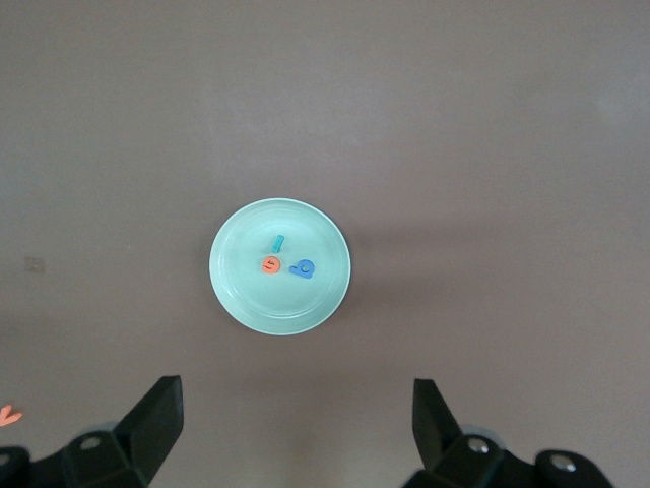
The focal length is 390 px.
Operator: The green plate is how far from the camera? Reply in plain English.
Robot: The depth of the green plate is 0.584 m.
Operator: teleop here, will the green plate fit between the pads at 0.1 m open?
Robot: No
